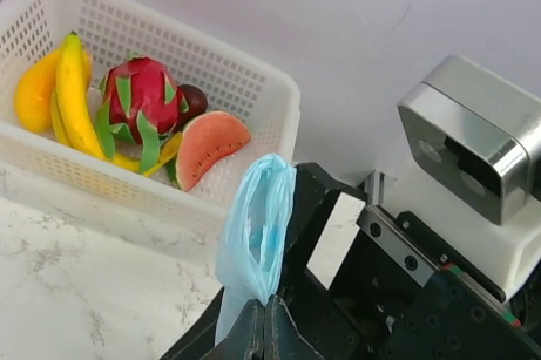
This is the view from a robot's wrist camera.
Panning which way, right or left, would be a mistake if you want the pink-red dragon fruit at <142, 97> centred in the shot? Right.
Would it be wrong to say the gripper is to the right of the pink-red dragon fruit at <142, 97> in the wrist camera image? No.
